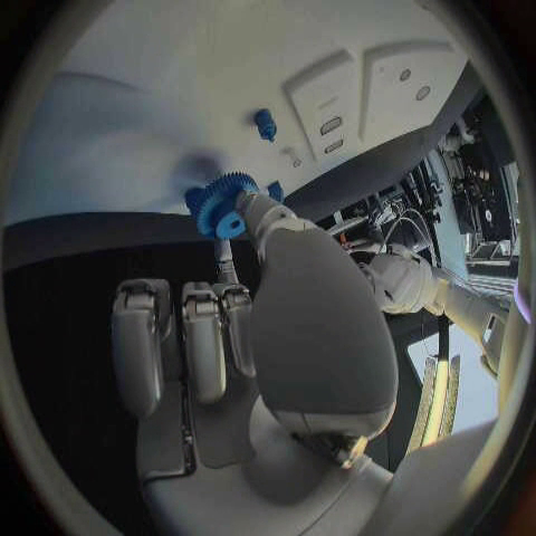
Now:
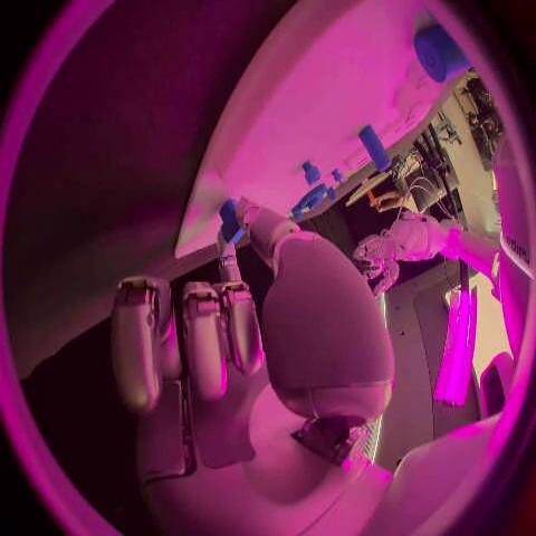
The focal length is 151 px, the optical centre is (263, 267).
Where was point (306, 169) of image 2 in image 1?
moved
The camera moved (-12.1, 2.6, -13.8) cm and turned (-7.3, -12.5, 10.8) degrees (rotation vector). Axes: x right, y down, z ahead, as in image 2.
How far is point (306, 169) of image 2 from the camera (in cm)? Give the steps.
In image 1: it moved, so can't triangulate
Depth by eye ≈ 11.0 cm
